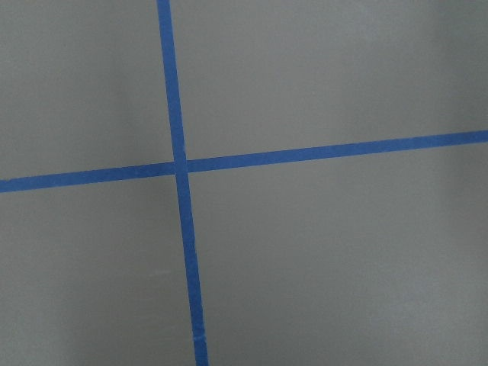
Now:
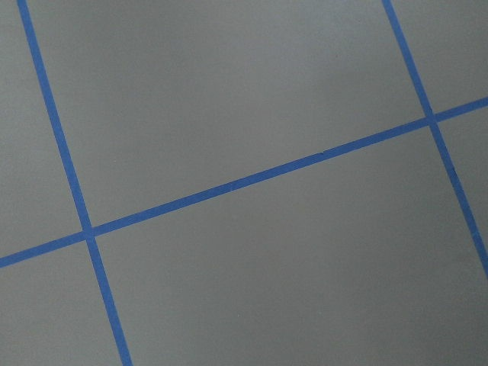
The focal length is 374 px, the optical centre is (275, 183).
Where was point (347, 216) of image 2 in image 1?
[39, 266]
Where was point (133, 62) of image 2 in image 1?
out of view
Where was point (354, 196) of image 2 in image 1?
[56, 241]
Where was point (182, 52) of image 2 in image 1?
out of view
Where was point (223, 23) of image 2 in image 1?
out of view
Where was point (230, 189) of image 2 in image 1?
out of view
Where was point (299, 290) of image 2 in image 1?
out of view
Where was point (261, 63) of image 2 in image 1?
out of view
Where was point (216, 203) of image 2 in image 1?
out of view
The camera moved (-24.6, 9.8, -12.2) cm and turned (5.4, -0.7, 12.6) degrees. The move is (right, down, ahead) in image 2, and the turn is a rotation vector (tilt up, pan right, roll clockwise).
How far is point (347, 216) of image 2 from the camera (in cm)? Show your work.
Same point in image 1: (39, 266)
Lens distortion: small
With the camera's turn undone = (39, 266) rotated by (-5.4, 0.7, -12.6) degrees = (66, 354)
Disparity in x = 66 - 347 = -281 px
Pixels from centre = 66 - 275 = -209 px
Depth = (focal length * move right - pixels from centre * move ahead) / disparity = (374 * (-24.6) - (-209) * (-12.2)) / (-281) = (-9200.4 - 2549.8) / (-281) = -11750.2 / (-281) = 41.8 cm
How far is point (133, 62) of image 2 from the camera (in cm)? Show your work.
Same point in image 1: out of view, so can't triangulate
Estimated depth: about 42.2 cm
